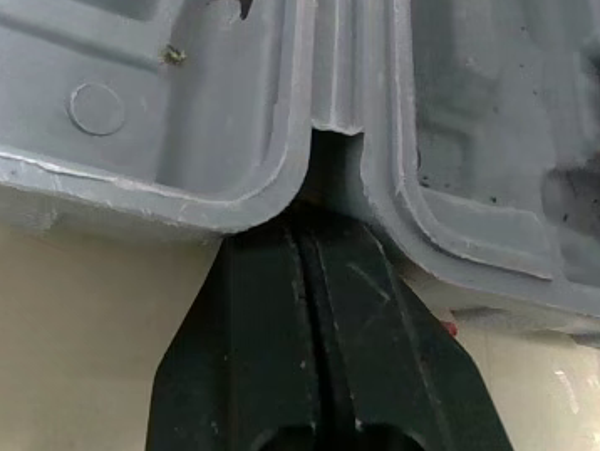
(1) What's the camera's distance to point (x=545, y=448)? In cm, please. Just the number.
Solution: 12.4
(2) which of point (x=461, y=96) and point (x=282, y=103) does the camera see from farther away
Solution: point (x=461, y=96)
(3) What distance separates point (x=553, y=2) from the camera? In cm, please. Just the number.
Solution: 14.2
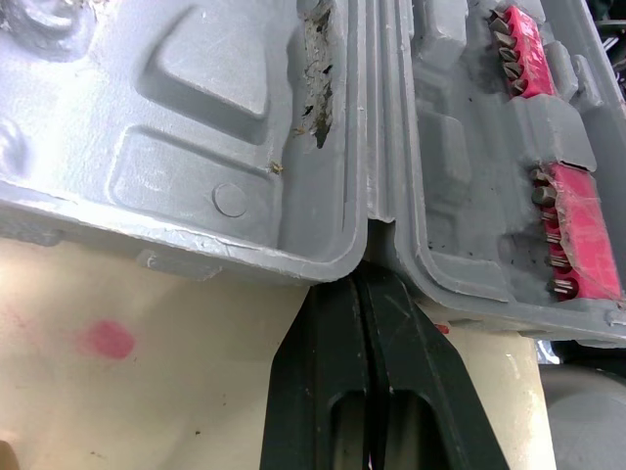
(4) What's the camera's distance to point (x=414, y=55)? In cm, please. Just the number.
Solution: 13.7
(5) which of point (x=86, y=175) and point (x=562, y=245) does the camera see from farther away
Solution: point (x=562, y=245)
(6) What distance separates point (x=584, y=327) from the camera? In cm, please. Just the number.
Solution: 10.1
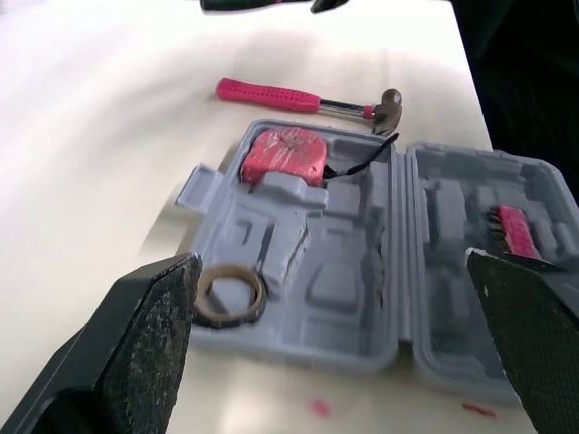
(7) What's the camera's distance to point (x=188, y=300)? In cm, please. Just the number.
Solution: 9.3
(8) which of point (x=296, y=66) and point (x=452, y=229) does the camera see from farther away
Solution: point (x=296, y=66)
(9) What distance separates point (x=312, y=109) from the camera? In cm, please. Just the number.
Solution: 37.7
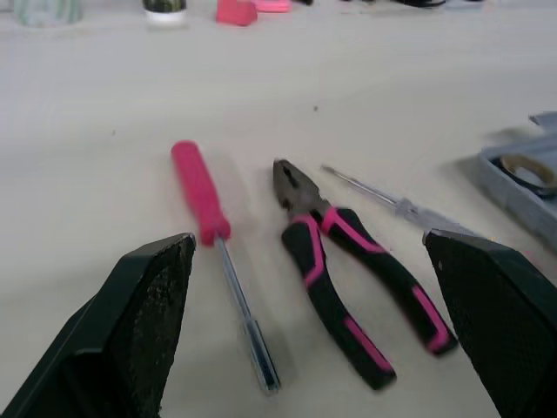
(10) What's the camera's distance to point (x=441, y=323)? In cm, please. Just the number.
Solution: 15.9
(11) which of point (x=267, y=270) and point (x=41, y=29) does the camera see from farther away
Solution: point (x=41, y=29)
(12) What distance separates point (x=486, y=338) from the camera? In cm, please. Just the number.
Solution: 7.5
